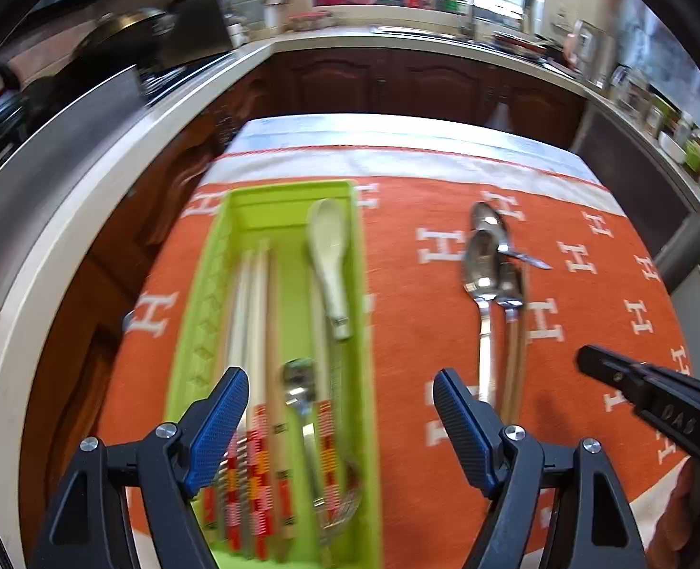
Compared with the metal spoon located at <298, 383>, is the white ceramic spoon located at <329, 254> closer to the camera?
nope
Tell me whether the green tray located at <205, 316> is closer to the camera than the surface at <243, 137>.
yep
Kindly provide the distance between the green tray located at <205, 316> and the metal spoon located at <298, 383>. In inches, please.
I get 3.2 inches.
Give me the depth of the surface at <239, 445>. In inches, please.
Roughly 6.2 inches.
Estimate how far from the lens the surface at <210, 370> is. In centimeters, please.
Close to 18.4 centimeters.
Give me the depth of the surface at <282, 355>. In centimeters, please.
I'd estimate 20.1 centimeters.
